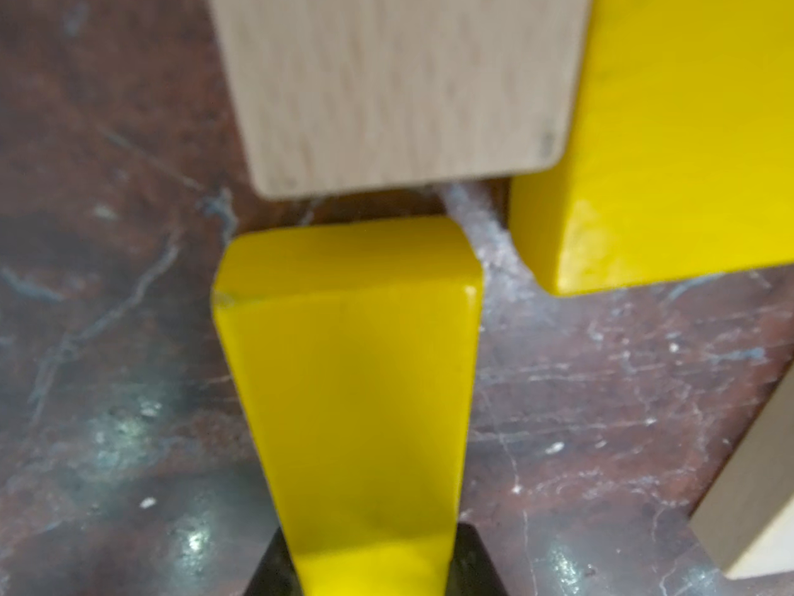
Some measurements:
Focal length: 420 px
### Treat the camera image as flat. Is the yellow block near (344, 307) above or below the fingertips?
above

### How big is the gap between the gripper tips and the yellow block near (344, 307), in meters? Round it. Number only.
0.07

